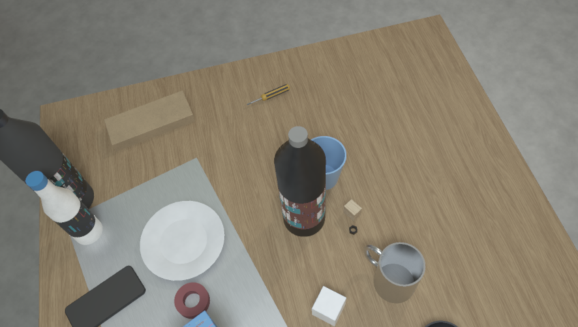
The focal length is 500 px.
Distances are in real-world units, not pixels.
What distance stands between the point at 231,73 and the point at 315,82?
0.21 m

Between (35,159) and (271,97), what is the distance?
1.750 feet

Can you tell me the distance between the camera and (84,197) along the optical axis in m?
1.06

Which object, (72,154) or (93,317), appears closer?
(93,317)

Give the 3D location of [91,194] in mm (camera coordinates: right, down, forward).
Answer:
(-426, 67, 1089)

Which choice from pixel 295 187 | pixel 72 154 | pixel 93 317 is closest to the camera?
pixel 295 187

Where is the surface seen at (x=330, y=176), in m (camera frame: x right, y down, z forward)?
(0.084, 0.027, 1.011)

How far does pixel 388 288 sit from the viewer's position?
2.929 feet

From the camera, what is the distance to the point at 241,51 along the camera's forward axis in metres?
2.10

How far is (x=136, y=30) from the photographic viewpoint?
86.49 inches

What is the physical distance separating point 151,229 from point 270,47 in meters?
1.25

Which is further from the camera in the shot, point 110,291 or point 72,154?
point 72,154

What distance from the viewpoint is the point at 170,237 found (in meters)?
1.04

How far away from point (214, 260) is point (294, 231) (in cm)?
16.9

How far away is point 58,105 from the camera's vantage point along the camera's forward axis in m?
1.24

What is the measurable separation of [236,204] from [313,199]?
0.24m

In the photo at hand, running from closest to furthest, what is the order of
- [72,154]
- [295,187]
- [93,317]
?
[295,187]
[93,317]
[72,154]

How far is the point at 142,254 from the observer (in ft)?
3.31

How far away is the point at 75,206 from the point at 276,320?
17.02 inches

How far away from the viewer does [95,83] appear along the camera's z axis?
2.06 metres

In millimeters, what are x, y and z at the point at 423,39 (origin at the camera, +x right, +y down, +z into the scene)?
(342, -316, 1281)

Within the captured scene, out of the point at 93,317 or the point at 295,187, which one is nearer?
the point at 295,187

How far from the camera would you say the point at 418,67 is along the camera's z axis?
1.24 metres
